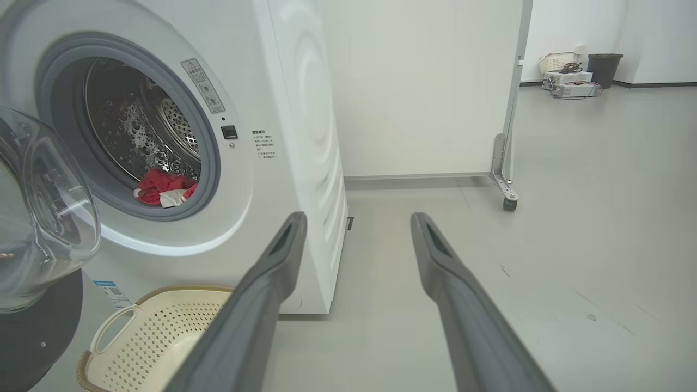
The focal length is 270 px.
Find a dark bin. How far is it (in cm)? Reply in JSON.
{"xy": [604, 67], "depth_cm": 200.1}
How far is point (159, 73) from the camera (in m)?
0.366
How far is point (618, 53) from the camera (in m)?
2.083
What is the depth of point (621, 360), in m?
0.476
